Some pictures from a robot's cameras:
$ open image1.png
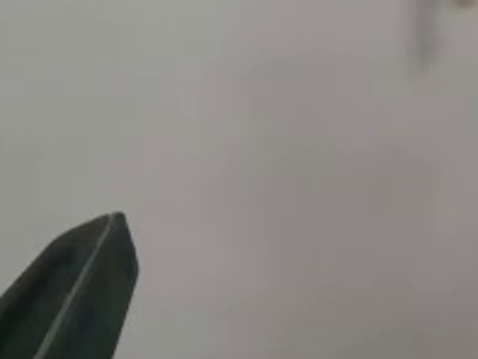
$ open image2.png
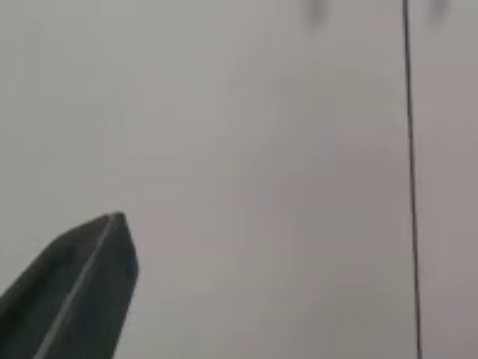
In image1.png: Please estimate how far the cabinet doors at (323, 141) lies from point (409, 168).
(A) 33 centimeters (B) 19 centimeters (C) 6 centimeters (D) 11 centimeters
(C)
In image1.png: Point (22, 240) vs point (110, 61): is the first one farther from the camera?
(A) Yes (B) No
(A)
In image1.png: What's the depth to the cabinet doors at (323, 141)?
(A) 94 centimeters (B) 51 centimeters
(B)
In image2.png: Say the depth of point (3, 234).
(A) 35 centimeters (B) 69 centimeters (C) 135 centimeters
(B)
